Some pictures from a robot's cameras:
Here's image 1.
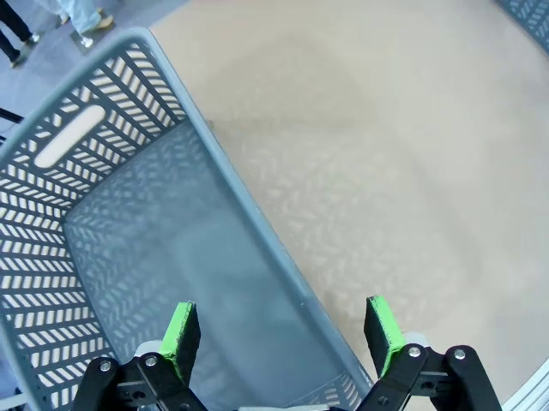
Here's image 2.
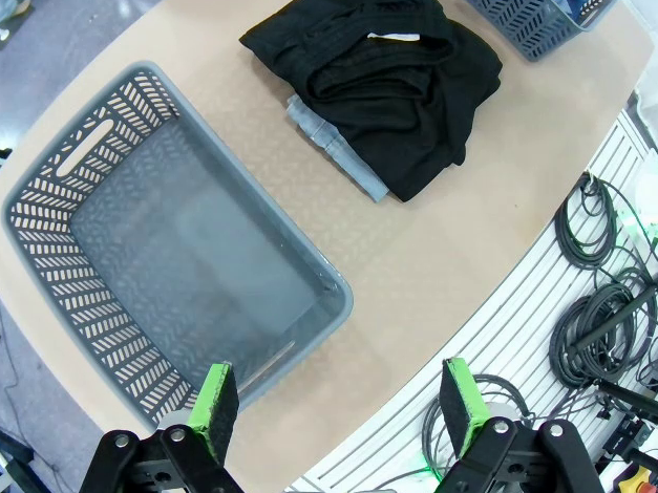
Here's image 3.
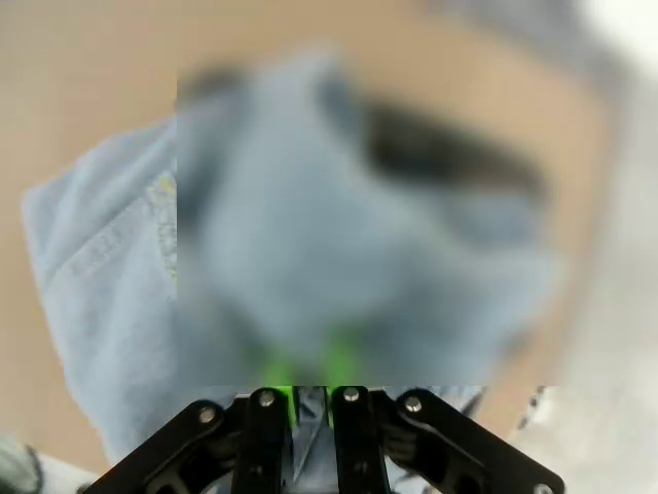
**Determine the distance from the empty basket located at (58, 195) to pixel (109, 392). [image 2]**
about 25 centimetres

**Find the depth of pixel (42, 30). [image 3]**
about 24 centimetres

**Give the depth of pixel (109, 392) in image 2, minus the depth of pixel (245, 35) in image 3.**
12 centimetres

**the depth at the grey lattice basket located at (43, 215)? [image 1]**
about 27 centimetres

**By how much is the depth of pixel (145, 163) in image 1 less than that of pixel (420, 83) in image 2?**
7 centimetres

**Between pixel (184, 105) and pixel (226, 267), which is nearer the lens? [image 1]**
pixel (184, 105)

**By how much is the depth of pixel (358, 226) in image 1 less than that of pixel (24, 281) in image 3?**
4 centimetres

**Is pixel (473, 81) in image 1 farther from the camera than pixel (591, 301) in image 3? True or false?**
false

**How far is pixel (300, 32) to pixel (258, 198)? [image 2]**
about 20 centimetres

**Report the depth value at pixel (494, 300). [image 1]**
about 22 centimetres

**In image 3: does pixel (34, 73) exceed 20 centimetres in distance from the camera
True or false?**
true

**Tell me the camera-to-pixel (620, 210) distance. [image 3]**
about 37 centimetres

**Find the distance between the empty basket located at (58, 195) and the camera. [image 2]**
about 35 centimetres

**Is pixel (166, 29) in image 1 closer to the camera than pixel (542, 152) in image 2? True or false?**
true

